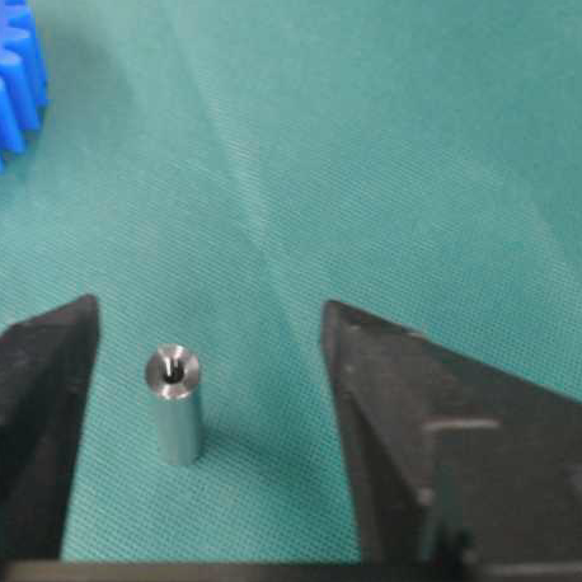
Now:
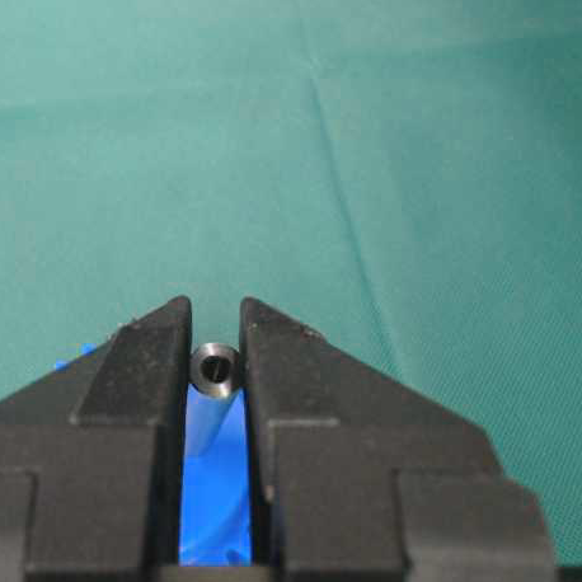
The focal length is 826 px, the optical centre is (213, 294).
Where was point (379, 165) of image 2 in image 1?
out of view
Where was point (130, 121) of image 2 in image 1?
out of view
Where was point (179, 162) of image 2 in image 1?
out of view
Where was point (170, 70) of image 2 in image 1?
out of view
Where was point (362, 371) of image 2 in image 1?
on the gripper
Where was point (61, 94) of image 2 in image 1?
out of view
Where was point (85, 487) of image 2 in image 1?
on the gripper
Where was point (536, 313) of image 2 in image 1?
out of view
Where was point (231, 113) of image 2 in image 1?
out of view
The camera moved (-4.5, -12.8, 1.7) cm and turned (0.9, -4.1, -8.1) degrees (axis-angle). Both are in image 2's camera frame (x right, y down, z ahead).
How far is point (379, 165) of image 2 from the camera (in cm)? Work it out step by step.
Match in image 1: out of view, so can't triangulate
Depth by eye ≈ 30.9 cm
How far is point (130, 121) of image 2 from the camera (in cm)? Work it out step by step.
Match in image 1: out of view, so can't triangulate
Depth by eye ≈ 32.0 cm
